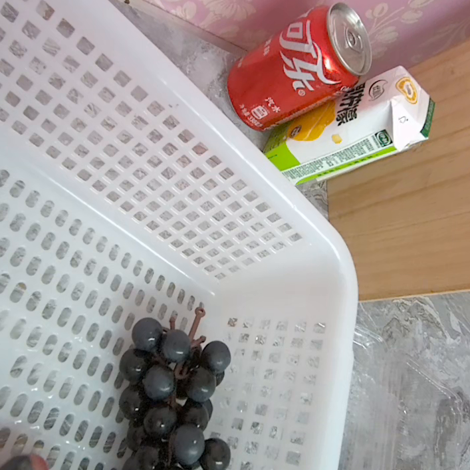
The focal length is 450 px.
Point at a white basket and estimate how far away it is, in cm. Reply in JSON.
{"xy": [40, 171], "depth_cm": 26.9}
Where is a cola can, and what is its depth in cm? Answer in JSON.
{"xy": [298, 65], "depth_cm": 33.7}
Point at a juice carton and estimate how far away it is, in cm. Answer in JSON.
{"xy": [349, 130], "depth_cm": 35.4}
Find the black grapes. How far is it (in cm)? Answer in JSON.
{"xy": [169, 448], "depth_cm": 25.5}
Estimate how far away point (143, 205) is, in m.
0.285
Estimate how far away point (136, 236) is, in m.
0.304
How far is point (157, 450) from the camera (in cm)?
25.0
